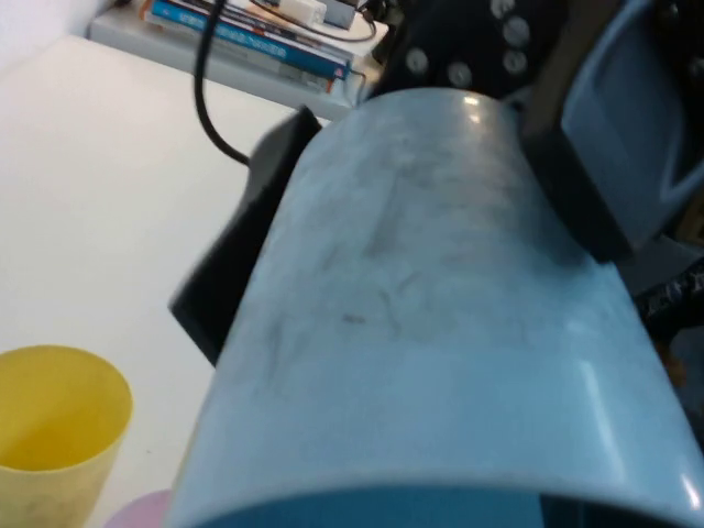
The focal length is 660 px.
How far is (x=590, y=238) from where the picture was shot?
106 mm

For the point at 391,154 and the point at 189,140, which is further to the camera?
the point at 189,140

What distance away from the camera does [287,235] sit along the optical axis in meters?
0.113

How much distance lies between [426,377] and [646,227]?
2.04 inches

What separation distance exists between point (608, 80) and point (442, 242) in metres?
0.049

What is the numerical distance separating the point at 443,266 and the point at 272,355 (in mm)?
28

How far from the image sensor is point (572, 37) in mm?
118

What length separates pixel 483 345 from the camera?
0.286 ft

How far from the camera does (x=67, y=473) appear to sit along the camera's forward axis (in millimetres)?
334

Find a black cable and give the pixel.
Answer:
[200, 97]

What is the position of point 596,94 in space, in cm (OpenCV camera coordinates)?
(4.1, -3.0, 11.1)

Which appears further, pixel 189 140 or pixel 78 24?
pixel 78 24

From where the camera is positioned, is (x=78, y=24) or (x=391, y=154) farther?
(x=78, y=24)

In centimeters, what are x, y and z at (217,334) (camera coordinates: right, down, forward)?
(-2.9, 1.4, 14.8)

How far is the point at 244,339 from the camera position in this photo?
4.18 inches

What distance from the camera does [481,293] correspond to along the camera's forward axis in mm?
85

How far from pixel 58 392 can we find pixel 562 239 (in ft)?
1.175

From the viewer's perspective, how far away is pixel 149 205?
68.0 centimetres
